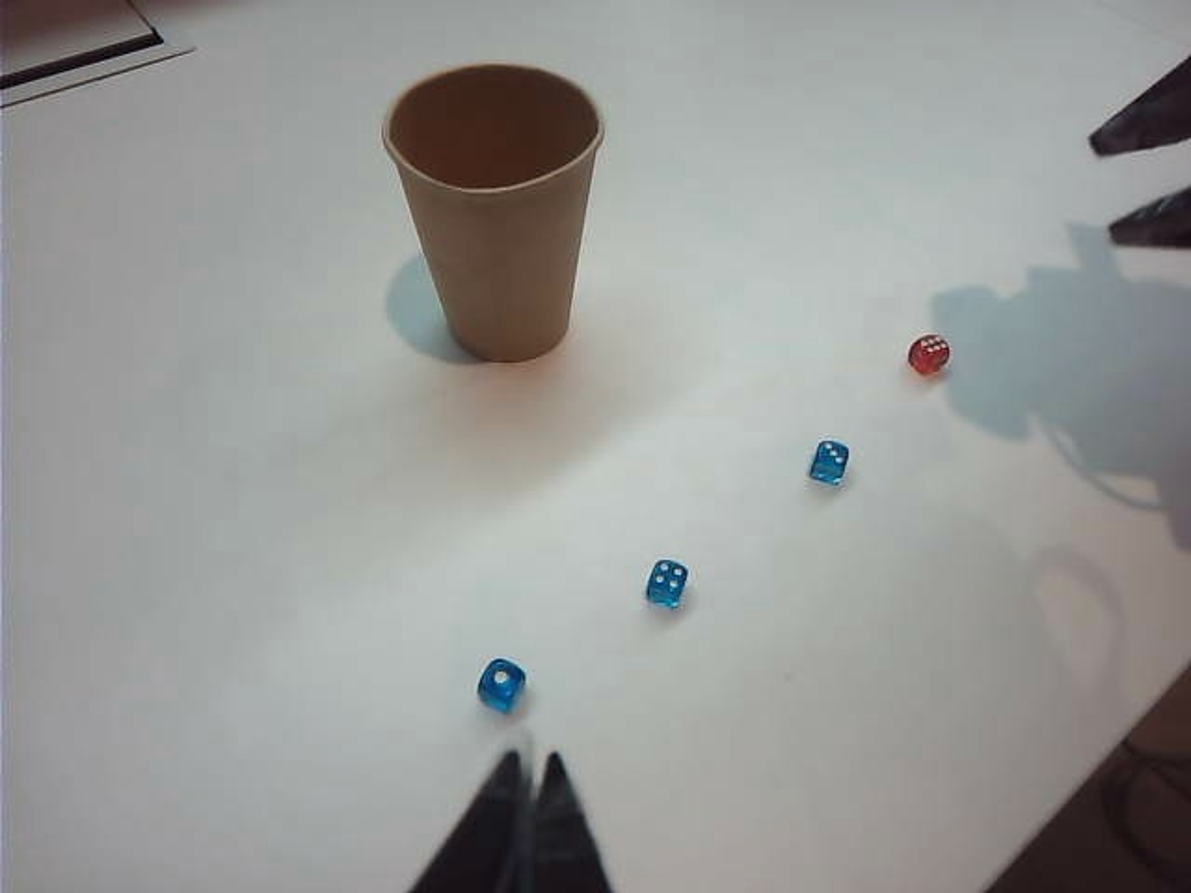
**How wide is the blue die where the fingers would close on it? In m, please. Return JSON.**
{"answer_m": 0.014}

